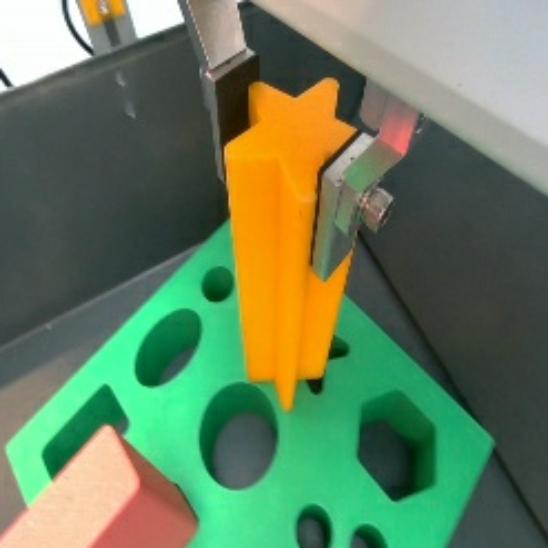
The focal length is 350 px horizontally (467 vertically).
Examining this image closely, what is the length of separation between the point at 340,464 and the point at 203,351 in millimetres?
112

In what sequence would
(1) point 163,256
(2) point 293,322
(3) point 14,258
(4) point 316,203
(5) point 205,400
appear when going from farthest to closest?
(1) point 163,256, (3) point 14,258, (5) point 205,400, (2) point 293,322, (4) point 316,203

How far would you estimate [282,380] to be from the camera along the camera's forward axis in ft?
0.721

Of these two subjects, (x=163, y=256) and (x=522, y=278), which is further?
(x=163, y=256)

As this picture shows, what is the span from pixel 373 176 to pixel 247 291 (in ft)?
0.287

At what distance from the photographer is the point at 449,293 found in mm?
290

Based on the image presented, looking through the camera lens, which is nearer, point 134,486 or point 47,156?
point 134,486

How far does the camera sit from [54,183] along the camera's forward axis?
28.1cm

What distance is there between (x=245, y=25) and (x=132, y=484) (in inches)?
10.62

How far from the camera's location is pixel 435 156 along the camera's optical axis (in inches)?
12.03

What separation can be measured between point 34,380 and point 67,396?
0.293 ft

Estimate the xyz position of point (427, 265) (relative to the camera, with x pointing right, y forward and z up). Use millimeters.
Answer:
(134, 305, 6)

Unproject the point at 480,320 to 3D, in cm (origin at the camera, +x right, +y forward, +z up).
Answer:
(16.1, 27.3, -2.7)

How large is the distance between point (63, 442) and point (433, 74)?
0.277 m

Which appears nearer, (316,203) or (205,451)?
(316,203)

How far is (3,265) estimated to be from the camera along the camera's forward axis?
11.38 inches

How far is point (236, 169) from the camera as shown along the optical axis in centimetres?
12.7

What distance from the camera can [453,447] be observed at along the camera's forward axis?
0.222 m

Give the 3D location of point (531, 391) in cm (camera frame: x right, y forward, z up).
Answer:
(18.2, 24.8, -6.2)

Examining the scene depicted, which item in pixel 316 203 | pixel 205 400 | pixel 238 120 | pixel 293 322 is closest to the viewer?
pixel 316 203

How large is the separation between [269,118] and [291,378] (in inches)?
4.67

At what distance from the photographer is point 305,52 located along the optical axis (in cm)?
31.8

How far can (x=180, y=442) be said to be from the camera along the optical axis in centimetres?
22.7
